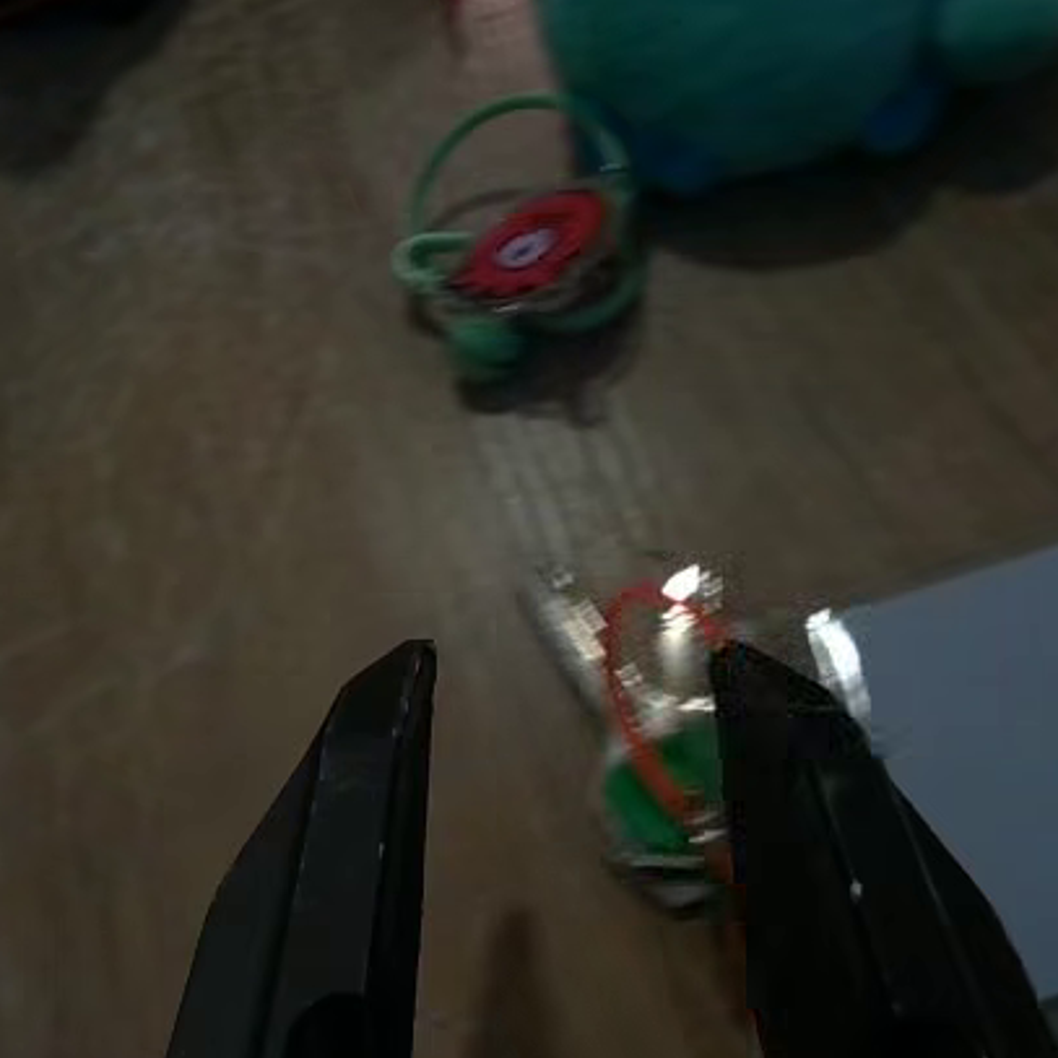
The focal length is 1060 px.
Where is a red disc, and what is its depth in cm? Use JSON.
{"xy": [539, 240], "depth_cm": 20.2}
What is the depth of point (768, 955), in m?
0.087
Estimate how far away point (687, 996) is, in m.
0.145
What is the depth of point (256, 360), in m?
0.214
